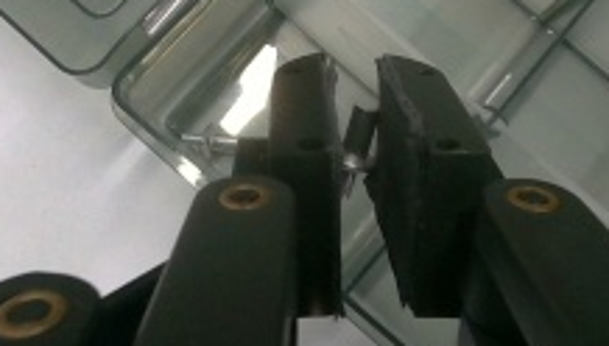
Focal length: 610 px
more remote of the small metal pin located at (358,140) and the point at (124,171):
the point at (124,171)
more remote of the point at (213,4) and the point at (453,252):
the point at (213,4)
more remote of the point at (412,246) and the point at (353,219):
the point at (353,219)
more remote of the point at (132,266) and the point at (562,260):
the point at (132,266)
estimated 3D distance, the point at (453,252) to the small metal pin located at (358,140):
3 cm
